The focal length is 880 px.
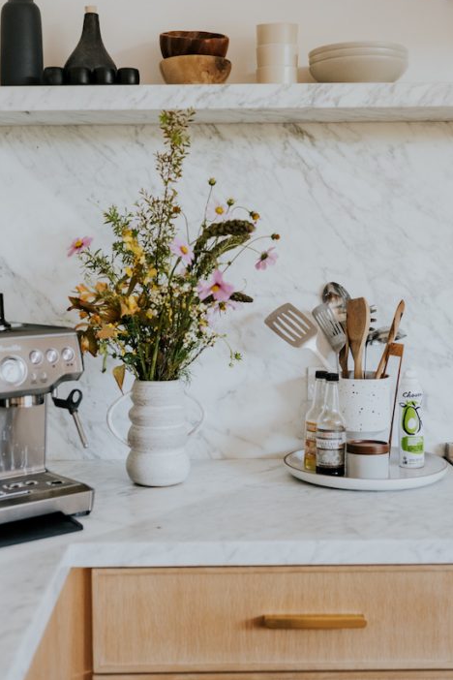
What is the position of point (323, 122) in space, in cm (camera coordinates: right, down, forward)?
(22, -49, 197)

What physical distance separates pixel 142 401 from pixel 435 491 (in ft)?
1.96

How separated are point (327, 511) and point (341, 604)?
18 cm

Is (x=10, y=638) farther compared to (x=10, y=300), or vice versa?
(x=10, y=300)

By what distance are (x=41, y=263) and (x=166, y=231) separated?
0.39 meters

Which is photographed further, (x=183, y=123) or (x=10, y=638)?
(x=183, y=123)

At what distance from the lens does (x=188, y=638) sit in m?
1.50

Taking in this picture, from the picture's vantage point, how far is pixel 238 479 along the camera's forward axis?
186 centimetres

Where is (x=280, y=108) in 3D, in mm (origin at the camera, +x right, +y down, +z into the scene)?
(109, -468, 1762)

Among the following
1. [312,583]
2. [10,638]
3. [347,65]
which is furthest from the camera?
[347,65]

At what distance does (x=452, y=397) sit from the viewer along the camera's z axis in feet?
6.65

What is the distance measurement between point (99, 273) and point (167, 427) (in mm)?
408

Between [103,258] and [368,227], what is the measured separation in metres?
0.60

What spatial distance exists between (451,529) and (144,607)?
1.76ft

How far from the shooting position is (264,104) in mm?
1755

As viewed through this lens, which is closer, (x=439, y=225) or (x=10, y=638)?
(x=10, y=638)

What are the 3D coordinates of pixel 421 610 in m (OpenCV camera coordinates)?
(0.33, 0.45, 1.51)

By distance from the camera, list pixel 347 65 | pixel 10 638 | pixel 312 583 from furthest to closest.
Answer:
pixel 347 65, pixel 312 583, pixel 10 638

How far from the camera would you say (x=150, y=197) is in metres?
1.97

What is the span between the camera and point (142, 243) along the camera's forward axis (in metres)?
1.90

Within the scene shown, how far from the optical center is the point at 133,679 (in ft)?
4.93

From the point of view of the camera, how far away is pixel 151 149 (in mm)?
1966

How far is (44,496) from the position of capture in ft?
5.02
